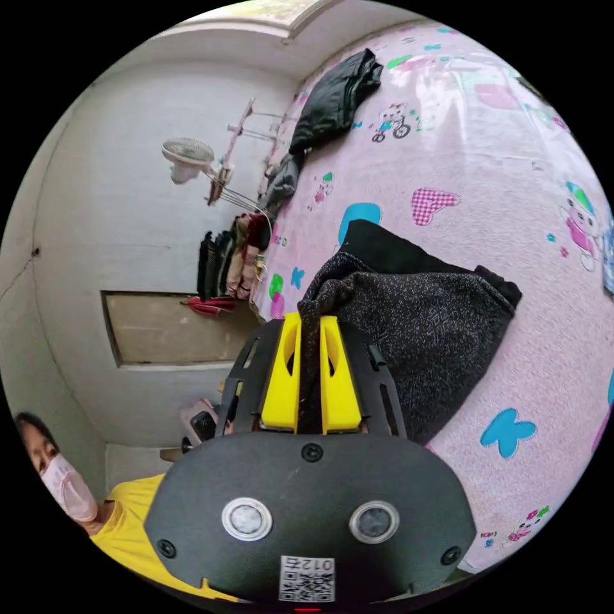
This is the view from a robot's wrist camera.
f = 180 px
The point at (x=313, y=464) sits 0.04 m from the camera.
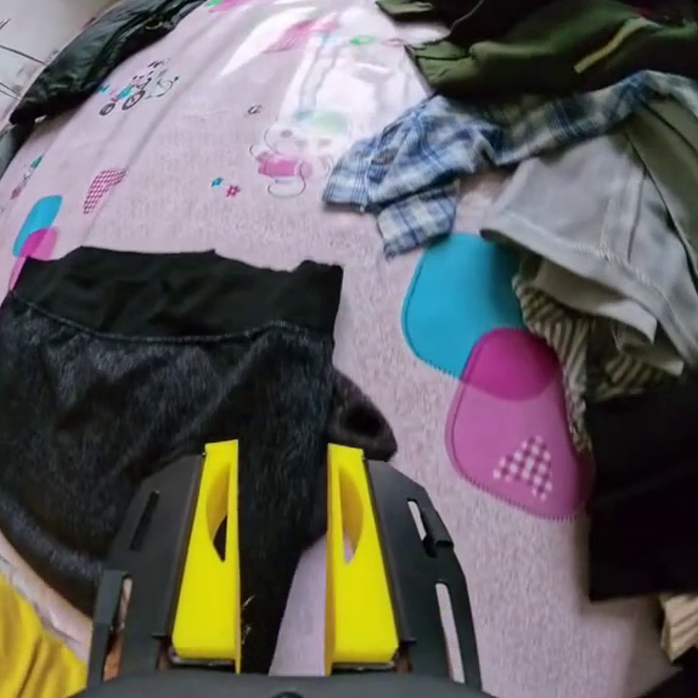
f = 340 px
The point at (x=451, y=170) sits 0.27 m from the camera.
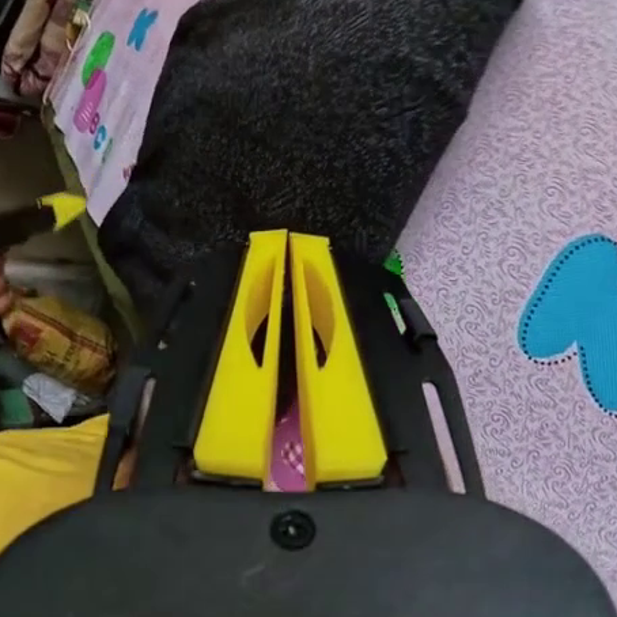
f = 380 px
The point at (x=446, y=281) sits 0.19 m from the camera.
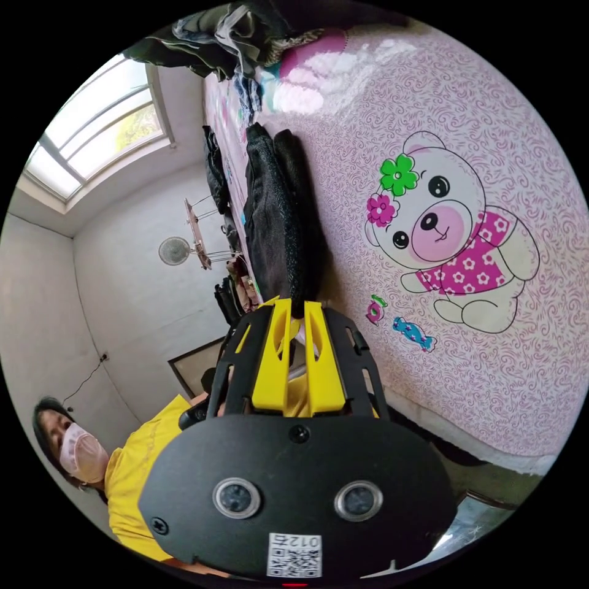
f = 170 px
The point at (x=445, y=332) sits 0.09 m from the camera.
